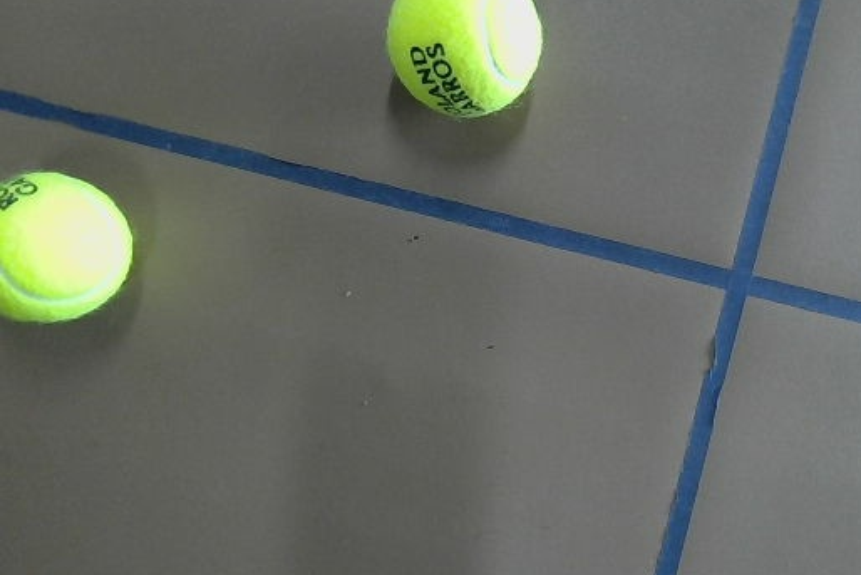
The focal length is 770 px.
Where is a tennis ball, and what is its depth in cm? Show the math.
Location: (463, 24)
Opposite edges: (394, 1), (533, 70)
Size in pixels = sqrt((533 - 394)**2 + (70 - 1)**2) = 155 px
Physical size ~ 6.6 cm
Depth = focal length * physical size / size in pixels = 770 * 6.6 / 155 = 32.8 cm
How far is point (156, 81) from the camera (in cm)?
38.4
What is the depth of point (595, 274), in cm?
37.8
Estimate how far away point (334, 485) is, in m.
0.379
